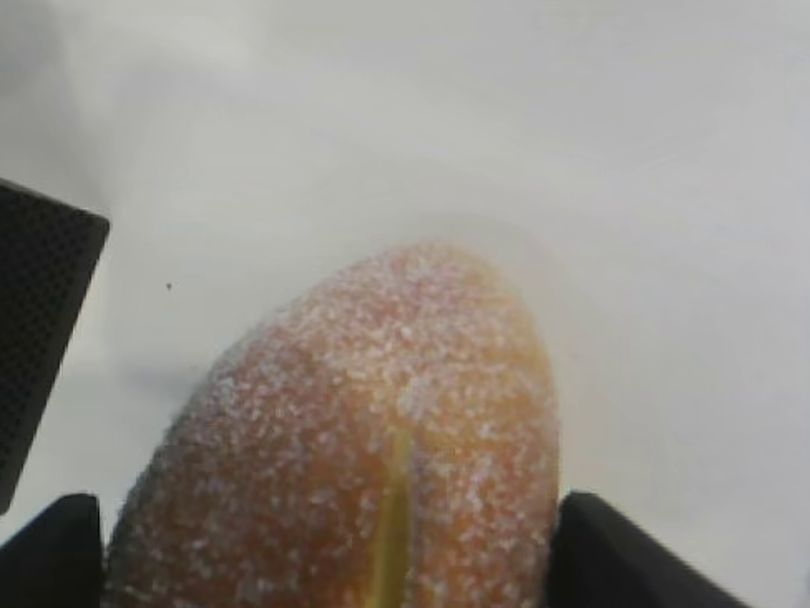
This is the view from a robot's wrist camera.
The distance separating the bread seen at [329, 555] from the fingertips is 2.2cm.
